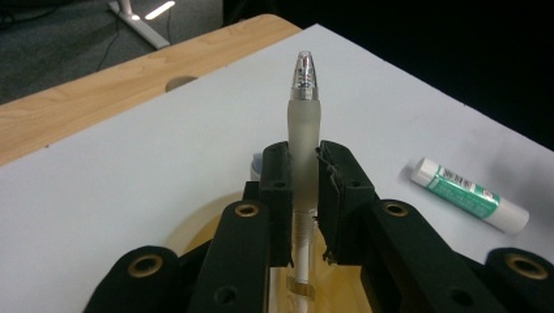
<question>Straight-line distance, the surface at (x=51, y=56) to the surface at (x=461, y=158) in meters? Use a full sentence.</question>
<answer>The Euclidean distance from the surface at (x=51, y=56) to the surface at (x=461, y=158) measures 1.555 m.</answer>
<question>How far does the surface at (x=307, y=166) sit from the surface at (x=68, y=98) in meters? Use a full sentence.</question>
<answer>The real-world distance between the surface at (x=68, y=98) and the surface at (x=307, y=166) is approximately 0.313 m.</answer>
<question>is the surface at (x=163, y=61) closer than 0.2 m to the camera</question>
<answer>No.</answer>
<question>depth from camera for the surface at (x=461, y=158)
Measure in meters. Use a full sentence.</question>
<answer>The surface at (x=461, y=158) sits 0.314 m from the camera.</answer>
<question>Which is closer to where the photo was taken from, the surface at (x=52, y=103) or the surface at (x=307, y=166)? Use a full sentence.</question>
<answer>When the surface at (x=52, y=103) and the surface at (x=307, y=166) are compared by distance to the camera, the closer is the surface at (x=307, y=166).</answer>
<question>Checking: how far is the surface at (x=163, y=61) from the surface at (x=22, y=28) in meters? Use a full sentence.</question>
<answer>distance from the surface at (x=163, y=61) to the surface at (x=22, y=28) is roughly 1.474 m</answer>
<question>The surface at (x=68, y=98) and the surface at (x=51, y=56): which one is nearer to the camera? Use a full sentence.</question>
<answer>Of the surface at (x=68, y=98) and the surface at (x=51, y=56), the one in front from the camera's view is the surface at (x=68, y=98).</answer>
